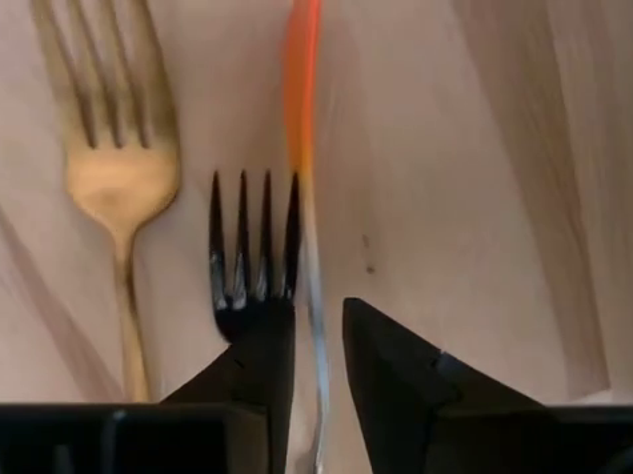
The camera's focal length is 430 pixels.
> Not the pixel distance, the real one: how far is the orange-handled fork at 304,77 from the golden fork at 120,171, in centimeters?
About 4.7 cm.
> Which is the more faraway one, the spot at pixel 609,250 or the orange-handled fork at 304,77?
The spot at pixel 609,250, by depth.
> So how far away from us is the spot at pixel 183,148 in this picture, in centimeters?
Around 9.9 cm.
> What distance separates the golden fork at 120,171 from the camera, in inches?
I'd say 3.8 in.
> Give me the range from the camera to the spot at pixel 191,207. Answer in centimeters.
That's 10.3 cm.
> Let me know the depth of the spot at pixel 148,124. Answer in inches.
Depth: 3.8 in.
